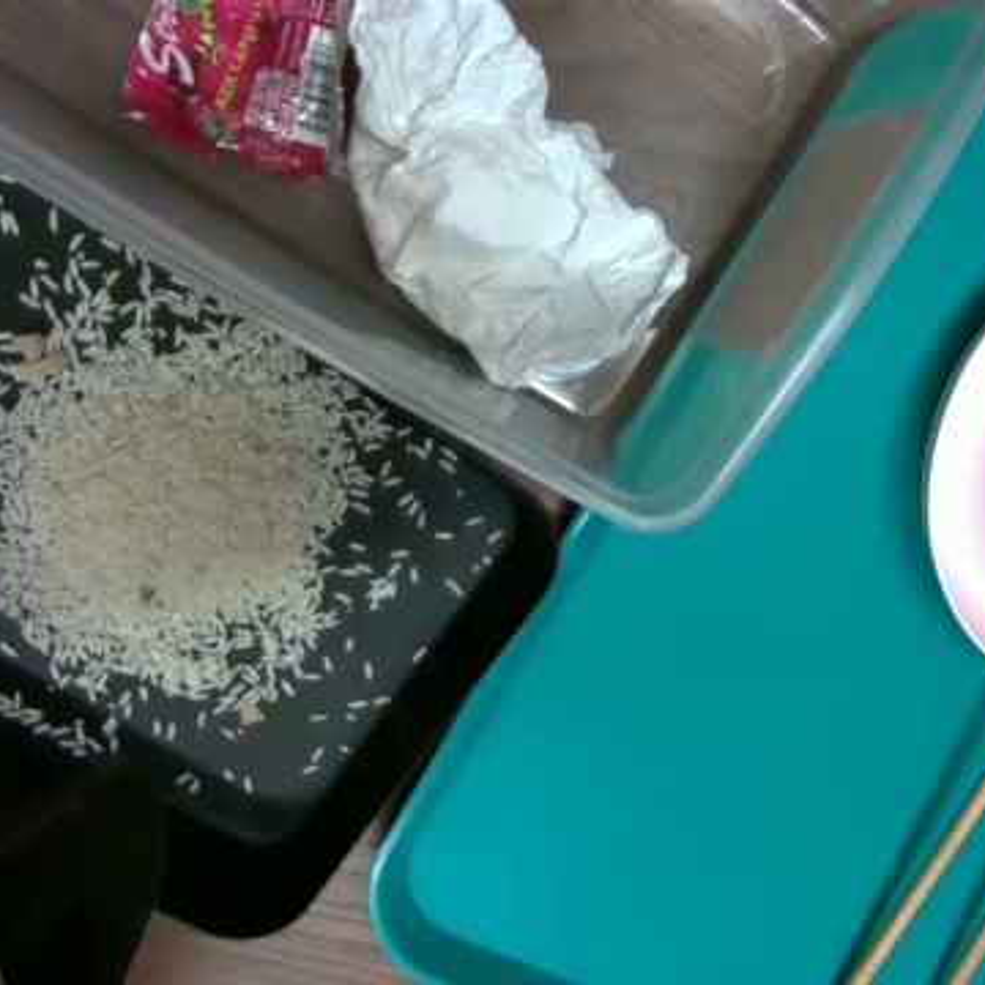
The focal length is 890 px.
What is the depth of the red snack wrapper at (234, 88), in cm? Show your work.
Real size: about 5.9 cm
Endpoints: (127, 88), (337, 88)
Apparent size = 337 - 127 = 210 px
Depth = focal length * real size / apparent size = 890 * 5.9 / 210 = 25.0 cm
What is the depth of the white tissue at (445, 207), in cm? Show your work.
Real size: about 6.5 cm
Endpoints: (379, 256), (560, 123)
Apparent size = sqrt((560 - 379)^2 + (256 - 123)^2) = 225 px
Depth = focal length * real size / apparent size = 890 * 6.5 / 225 = 25.7 cm
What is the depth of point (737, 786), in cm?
36.2
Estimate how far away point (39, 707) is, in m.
0.308
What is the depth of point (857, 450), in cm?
33.6
